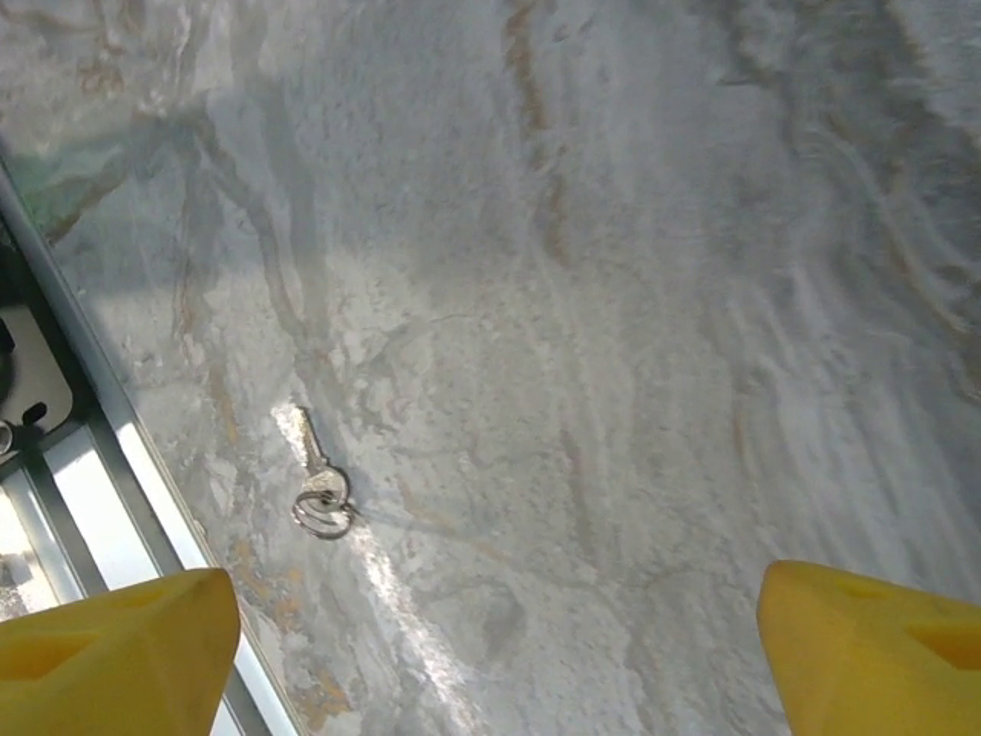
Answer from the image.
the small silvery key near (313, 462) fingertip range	5.5 inches
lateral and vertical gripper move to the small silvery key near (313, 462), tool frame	left: 2.6 inches, down: 2.1 inches
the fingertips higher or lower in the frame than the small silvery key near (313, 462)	lower
